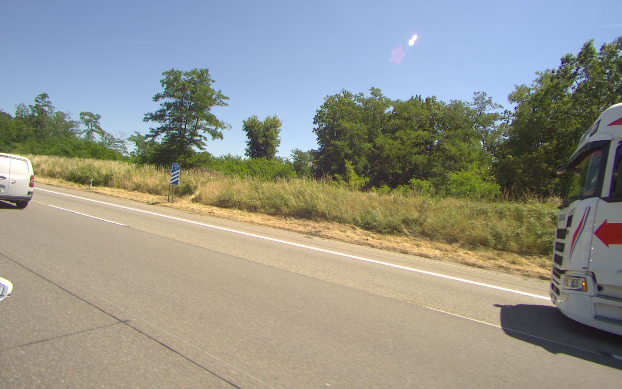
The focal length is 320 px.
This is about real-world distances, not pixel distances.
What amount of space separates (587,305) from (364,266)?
4645 millimetres

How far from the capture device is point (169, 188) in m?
23.1

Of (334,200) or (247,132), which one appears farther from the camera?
(247,132)

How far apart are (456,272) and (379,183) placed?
26.8m

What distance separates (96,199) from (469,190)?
79.1ft

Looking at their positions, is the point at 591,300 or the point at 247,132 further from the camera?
the point at 247,132

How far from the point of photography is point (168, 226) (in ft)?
40.5

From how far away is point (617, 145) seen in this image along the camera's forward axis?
237 inches

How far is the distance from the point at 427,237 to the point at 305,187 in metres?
8.67

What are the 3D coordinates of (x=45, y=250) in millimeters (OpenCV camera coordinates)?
(-5108, 876, 6128)

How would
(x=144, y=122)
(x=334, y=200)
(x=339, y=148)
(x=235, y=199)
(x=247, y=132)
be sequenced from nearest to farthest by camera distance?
(x=334, y=200), (x=235, y=199), (x=339, y=148), (x=144, y=122), (x=247, y=132)

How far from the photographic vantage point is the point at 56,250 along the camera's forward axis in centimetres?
620

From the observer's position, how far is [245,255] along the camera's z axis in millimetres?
8232

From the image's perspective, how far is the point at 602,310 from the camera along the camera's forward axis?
5183mm

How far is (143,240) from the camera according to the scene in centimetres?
851

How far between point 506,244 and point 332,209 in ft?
27.6

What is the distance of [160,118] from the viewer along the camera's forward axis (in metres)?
40.4

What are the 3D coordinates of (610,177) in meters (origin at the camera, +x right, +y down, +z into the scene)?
(6.02, -0.50, 6.45)

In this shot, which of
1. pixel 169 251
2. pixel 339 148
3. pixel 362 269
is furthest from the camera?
pixel 339 148

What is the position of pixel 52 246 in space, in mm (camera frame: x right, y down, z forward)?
(-5317, 844, 6536)

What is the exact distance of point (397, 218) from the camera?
16.0 meters

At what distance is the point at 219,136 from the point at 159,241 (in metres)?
35.0

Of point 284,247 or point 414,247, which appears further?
point 414,247
